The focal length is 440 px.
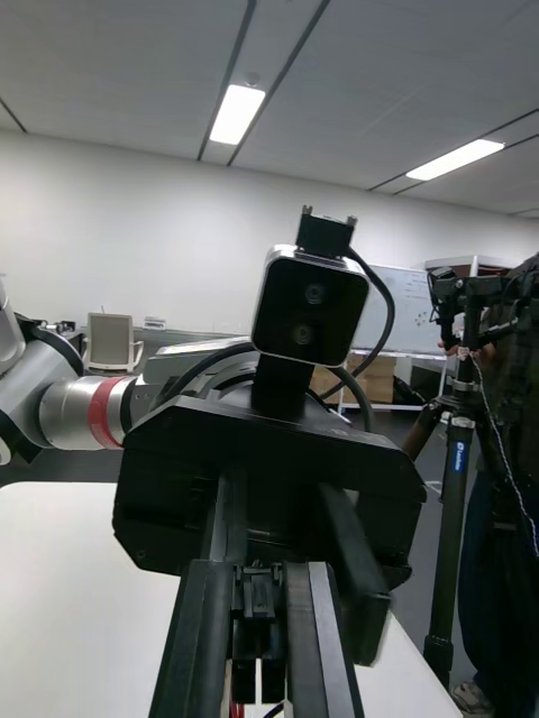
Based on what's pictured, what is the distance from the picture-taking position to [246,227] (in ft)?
15.894

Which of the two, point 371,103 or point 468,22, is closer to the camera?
point 468,22

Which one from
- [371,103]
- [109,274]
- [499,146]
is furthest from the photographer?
[109,274]

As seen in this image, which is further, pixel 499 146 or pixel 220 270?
pixel 220 270

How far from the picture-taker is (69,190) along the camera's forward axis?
171.36 inches

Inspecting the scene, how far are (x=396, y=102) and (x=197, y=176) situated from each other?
7.281 ft

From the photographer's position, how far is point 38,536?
79.2 cm

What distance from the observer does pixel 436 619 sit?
2.714 feet

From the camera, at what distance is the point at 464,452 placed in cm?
88.9

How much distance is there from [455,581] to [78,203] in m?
4.629

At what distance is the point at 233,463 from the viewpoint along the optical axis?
170mm

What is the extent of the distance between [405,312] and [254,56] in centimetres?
273.9

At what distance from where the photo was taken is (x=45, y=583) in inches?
26.45

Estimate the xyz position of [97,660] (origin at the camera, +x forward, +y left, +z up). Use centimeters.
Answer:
(54.2, 20.6, -37.3)

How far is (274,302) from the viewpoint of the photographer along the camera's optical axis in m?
0.183

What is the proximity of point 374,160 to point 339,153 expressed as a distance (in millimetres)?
392

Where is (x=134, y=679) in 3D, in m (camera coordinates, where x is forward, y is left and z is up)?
(0.520, 0.154, -0.381)

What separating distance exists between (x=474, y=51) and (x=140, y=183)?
3.174 metres

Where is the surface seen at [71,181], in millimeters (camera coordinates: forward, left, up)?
(4356, 1909, 1784)

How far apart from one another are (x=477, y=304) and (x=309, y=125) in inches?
133.64

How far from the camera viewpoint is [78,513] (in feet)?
2.921

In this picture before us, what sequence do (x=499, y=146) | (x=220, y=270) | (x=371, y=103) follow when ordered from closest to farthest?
1. (x=371, y=103)
2. (x=499, y=146)
3. (x=220, y=270)

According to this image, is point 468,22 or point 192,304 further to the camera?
point 192,304
